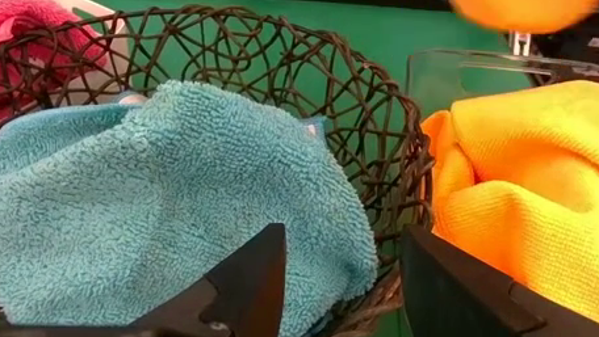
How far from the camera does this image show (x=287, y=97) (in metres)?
0.377

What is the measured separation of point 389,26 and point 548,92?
1.214 feet

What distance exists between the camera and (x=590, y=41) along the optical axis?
0.637 m

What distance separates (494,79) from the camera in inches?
19.53

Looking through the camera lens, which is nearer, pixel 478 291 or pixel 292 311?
pixel 478 291

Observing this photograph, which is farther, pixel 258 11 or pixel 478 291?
pixel 258 11

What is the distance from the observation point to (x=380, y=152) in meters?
0.312

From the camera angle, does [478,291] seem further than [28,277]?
No

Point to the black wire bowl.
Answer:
(367, 100)

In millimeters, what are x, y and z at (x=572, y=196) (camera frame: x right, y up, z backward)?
(129, -13, -202)

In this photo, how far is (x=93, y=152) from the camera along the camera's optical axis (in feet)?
0.539

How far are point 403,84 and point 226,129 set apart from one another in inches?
14.14

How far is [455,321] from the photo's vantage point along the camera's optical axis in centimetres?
7.3

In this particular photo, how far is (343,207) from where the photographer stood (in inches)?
7.46

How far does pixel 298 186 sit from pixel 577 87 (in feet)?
0.572

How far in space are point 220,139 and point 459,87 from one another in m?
0.386

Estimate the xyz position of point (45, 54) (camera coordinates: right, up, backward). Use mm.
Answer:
(-194, 87, -318)

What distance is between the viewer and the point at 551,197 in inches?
8.28
